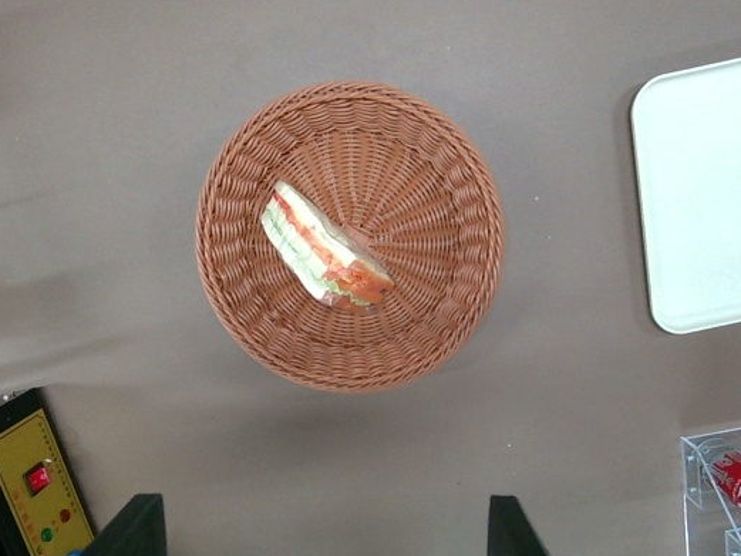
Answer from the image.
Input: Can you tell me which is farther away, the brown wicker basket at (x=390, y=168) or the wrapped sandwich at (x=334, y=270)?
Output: brown wicker basket
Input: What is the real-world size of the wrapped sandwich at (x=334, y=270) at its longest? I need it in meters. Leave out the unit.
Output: 0.147
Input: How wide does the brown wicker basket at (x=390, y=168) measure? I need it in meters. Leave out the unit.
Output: 0.290
